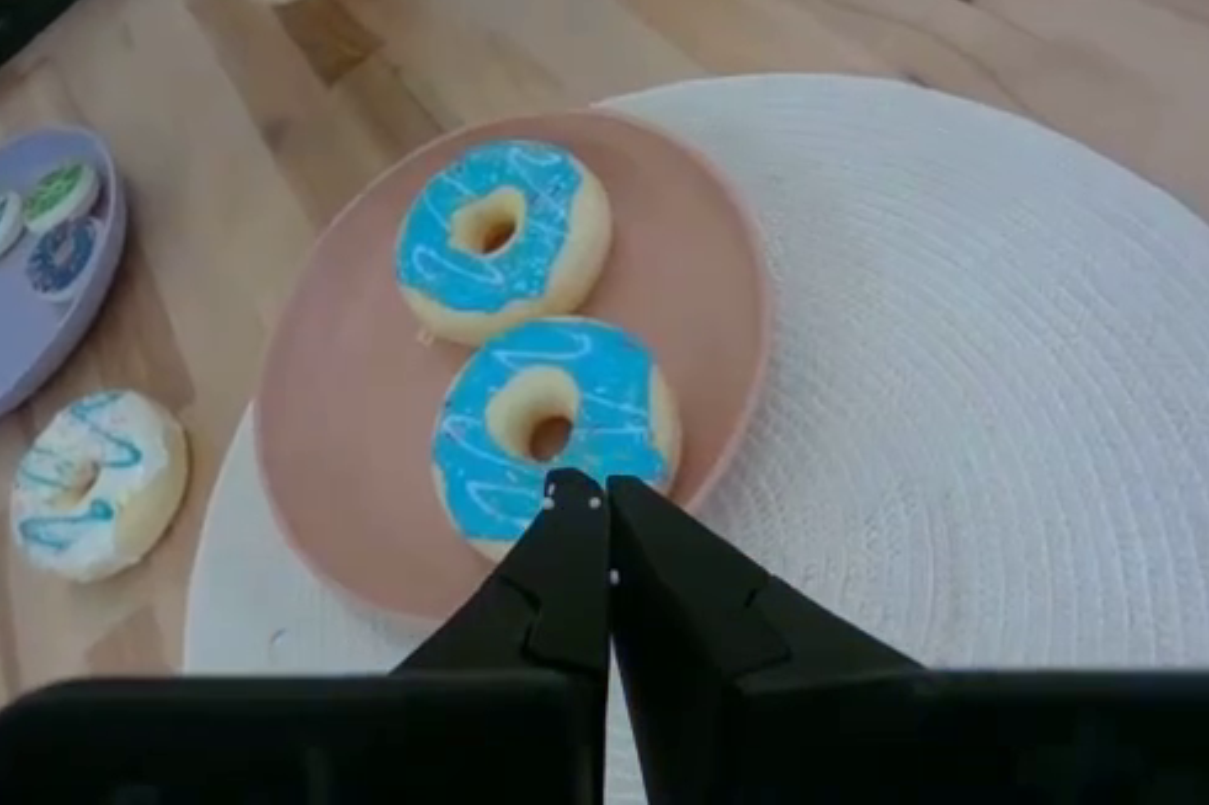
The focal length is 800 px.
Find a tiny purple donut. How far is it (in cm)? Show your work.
Location: (62, 252)
Endpoints: (43, 295), (78, 217)
Apparent span = √((78 − 43)² + (295 − 217)²) = 85 px
Actual span ≈ 4.6 cm
Distance = focal length × actual span ÷ apparent span = 800 × 4.6 ÷ 85 = 43.3 cm
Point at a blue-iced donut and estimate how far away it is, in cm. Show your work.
Location: (565, 365)
Endpoints: (435, 472), (662, 377)
Apparent span = √((662 − 435)² + (472 − 377)²) = 246 px
Actual span ≈ 7.7 cm
Distance = focal length × actual span ÷ apparent span = 800 × 7.7 ÷ 246 = 25.0 cm
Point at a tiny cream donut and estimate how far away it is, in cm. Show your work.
Location: (107, 468)
Endpoints: (46, 566), (153, 404)
Apparent span = √((153 − 46)² + (566 − 404)²) = 194 px
Actual span ≈ 7.6 cm
Distance = focal length × actual span ÷ apparent span = 800 × 7.6 ÷ 194 = 31.3 cm
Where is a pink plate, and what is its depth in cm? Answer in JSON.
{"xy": [353, 390], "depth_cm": 31.8}
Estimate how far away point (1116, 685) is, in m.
0.035
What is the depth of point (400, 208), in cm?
33.3
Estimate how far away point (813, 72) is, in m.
0.304
